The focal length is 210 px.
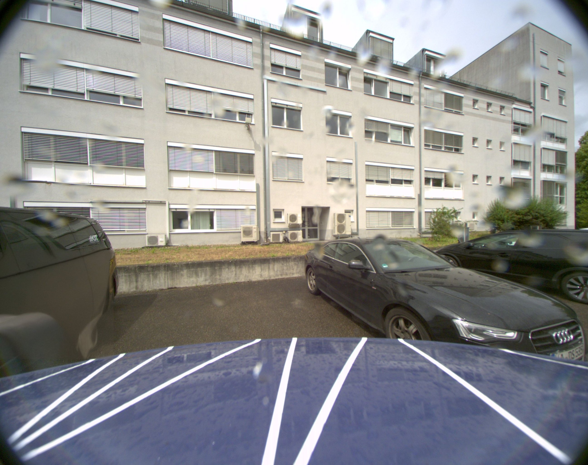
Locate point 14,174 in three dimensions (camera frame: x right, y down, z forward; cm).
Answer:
(-1141, -243, 840)

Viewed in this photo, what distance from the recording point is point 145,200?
32.3ft

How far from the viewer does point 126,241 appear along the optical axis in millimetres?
9517

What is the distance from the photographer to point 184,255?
26.6 ft

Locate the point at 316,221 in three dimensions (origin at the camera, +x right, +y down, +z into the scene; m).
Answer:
(1.50, -0.98, 14.61)

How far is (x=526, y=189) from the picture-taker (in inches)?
769

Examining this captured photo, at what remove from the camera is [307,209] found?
46.7 feet

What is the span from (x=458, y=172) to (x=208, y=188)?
18504 millimetres

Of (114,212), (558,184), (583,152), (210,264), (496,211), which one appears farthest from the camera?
(583,152)

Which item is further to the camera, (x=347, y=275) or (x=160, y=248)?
(x=160, y=248)

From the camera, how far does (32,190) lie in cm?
858

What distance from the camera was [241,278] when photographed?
19.6ft

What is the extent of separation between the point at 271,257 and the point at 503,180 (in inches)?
899

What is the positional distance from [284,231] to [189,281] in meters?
6.89

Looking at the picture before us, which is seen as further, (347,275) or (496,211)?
(496,211)

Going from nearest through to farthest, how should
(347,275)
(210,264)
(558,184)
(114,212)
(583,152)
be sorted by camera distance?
1. (347,275)
2. (210,264)
3. (114,212)
4. (558,184)
5. (583,152)

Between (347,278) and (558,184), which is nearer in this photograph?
(347,278)

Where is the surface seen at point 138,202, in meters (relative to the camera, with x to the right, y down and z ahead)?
(-7.43, -1.50, 9.77)

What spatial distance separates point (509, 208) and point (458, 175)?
528 cm

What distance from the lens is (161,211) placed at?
10058mm

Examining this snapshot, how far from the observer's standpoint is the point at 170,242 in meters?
10.2

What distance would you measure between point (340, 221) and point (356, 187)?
284 cm

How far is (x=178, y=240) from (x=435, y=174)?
707 inches
